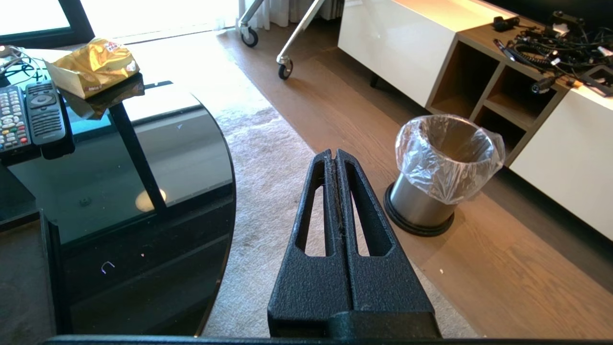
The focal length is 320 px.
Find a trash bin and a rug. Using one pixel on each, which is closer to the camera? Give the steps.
Trash bin: pixel (435, 166), depth ≈ 74.3 cm
Rug: pixel (273, 155), depth ≈ 115.4 cm
Compare the depths: 74.3 < 115.4
Closer to the camera: trash bin
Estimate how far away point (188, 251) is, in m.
0.383
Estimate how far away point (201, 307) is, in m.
0.338
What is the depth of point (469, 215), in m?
1.029
